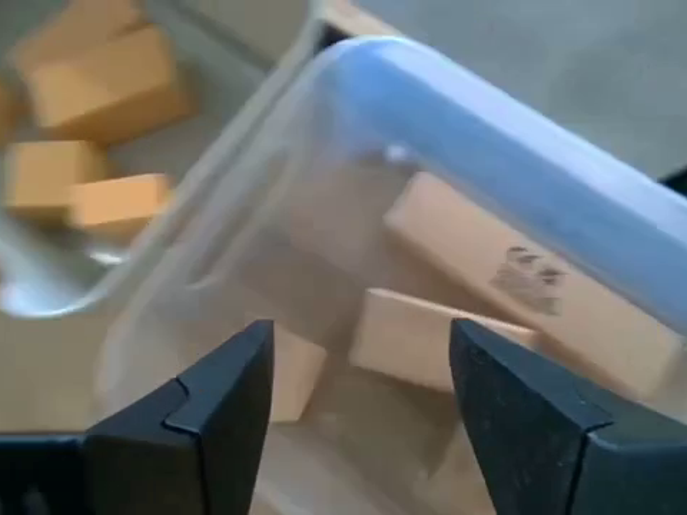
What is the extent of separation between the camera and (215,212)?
13.5 centimetres

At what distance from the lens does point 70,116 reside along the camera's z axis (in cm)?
18.9

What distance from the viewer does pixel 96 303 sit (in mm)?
127

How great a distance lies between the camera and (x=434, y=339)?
16.8 centimetres

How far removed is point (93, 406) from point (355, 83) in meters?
0.18

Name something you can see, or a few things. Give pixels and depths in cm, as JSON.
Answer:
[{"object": "pale blocks", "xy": [407, 344], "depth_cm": 16.8}]

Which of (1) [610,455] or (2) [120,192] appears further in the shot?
(2) [120,192]

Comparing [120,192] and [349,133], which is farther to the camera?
[349,133]

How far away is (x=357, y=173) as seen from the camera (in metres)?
0.21

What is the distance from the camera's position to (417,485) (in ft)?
0.64

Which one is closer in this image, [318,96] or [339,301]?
[318,96]

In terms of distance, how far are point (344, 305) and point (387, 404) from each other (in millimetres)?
47

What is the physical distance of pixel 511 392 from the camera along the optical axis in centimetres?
7.9

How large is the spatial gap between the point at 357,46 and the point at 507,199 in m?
0.10

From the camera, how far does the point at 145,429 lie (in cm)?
5.8

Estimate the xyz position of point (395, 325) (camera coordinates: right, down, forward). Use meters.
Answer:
(0.019, 0.025, 0.169)

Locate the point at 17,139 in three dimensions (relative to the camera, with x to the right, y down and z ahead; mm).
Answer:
(-165, -60, 226)

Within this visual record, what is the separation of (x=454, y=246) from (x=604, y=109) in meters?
0.10
